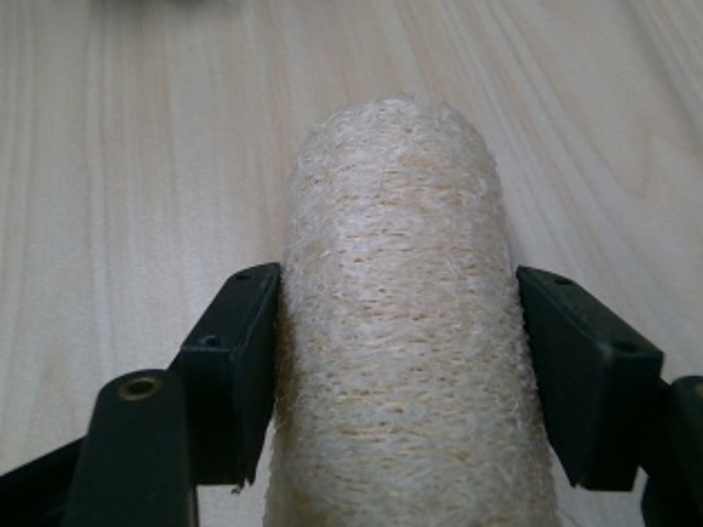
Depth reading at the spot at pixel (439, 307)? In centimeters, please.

6.6

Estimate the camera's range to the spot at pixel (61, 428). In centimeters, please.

12.0

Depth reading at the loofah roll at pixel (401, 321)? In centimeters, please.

6.4

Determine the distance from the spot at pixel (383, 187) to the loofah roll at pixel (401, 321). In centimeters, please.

2.1

